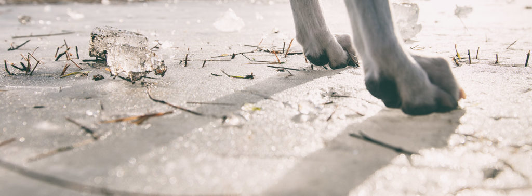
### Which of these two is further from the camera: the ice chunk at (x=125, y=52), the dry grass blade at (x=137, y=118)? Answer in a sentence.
I'd go with the ice chunk.

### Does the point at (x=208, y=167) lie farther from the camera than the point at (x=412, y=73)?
no

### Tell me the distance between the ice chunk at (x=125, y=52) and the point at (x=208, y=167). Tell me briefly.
~19.4 centimeters

